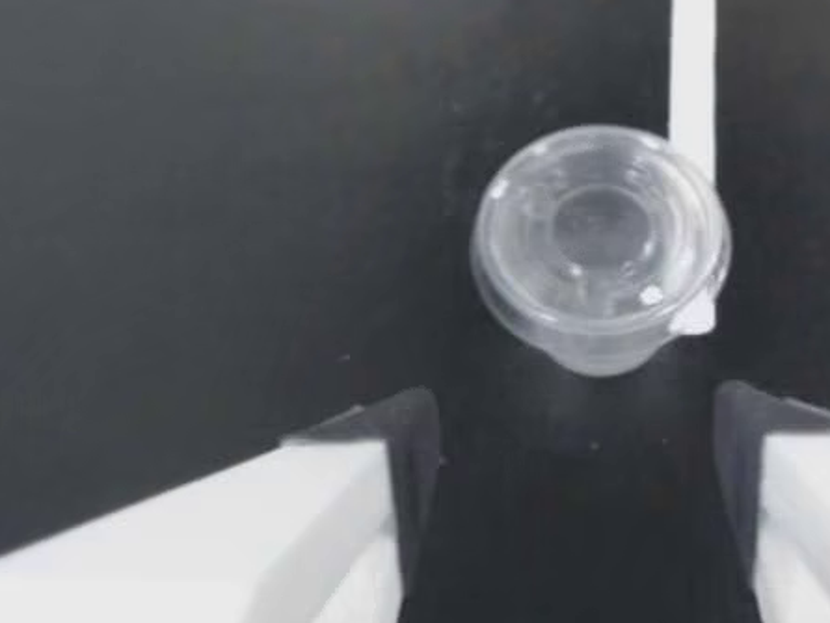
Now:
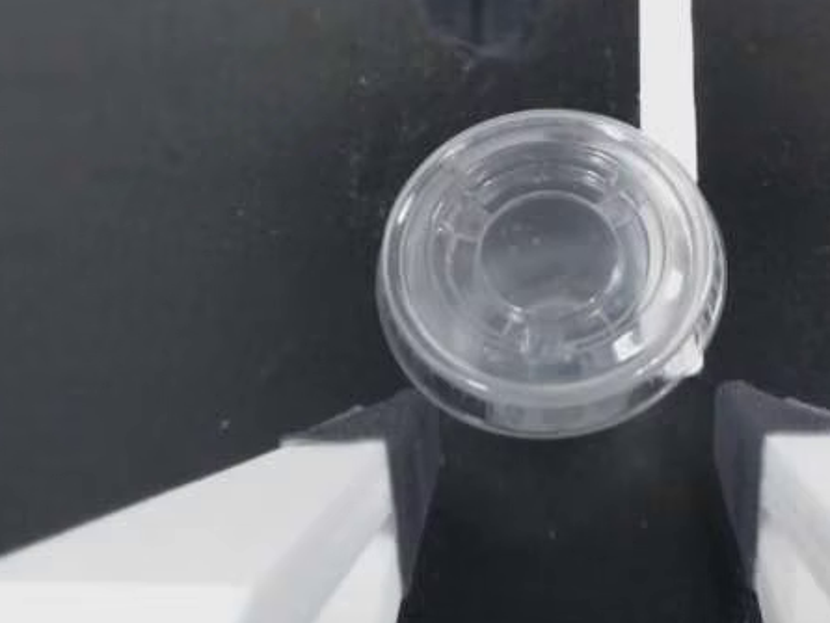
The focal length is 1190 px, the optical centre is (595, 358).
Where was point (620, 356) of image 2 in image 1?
[647, 303]
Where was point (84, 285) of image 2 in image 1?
[238, 256]
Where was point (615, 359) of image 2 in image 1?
[643, 305]
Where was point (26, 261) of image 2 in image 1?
[193, 237]
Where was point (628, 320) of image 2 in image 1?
[653, 279]
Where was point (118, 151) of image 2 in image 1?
[263, 155]
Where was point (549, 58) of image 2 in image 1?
[601, 89]
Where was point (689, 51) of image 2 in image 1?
[711, 85]
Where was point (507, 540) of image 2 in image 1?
[564, 450]
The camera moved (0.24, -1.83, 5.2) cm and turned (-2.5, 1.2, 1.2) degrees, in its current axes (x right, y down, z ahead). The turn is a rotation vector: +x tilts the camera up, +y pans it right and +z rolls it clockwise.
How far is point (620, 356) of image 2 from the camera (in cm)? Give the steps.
In image 1: (647, 303)
Lens distortion: small
With the camera's turn undone = (647, 303) rotated by (2.5, -1.2, -1.2) degrees = (620, 250)
Parallax in y = 250 - 356 = -106 px
Pixels from centre = 250 - 358 = -108 px
Depth = (focal length * move down - pixels from centre * move ahead) / parallax = (1190 * (-1.83) - (-108) * 5.2) / (-106) = (-2177.7 - (-561.6)) / (-106) = -1616.1 / (-106) = 15.2 cm
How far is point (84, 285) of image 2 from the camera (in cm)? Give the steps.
In image 1: (238, 256)
Lens distortion: small
With the camera's turn undone = (238, 256) rotated by (2.5, -1.2, -1.2) degrees = (206, 210)
Parallax in x = 206 - 84 = 122 px
Pixels from centre = 206 - 595 = -389 px
Depth = (focal length * move right - pixels from centre * move ahead) / parallax = (1190 * 0.24 - (-389) * 5.2) / 122 = (285.6 - (-2022.8)) / 122 = 2308.4 / 122 = 18.9 cm
